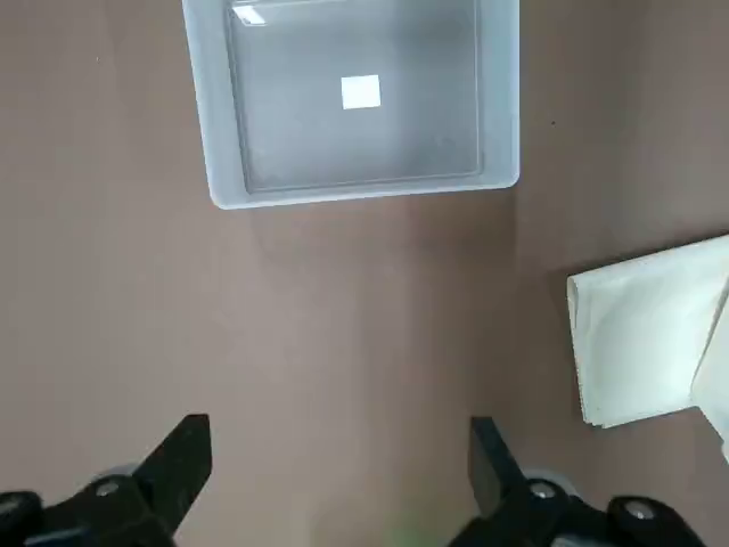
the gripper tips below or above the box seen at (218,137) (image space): below
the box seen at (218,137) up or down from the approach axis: up
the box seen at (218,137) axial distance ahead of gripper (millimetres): 350
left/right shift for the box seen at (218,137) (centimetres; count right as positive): -16
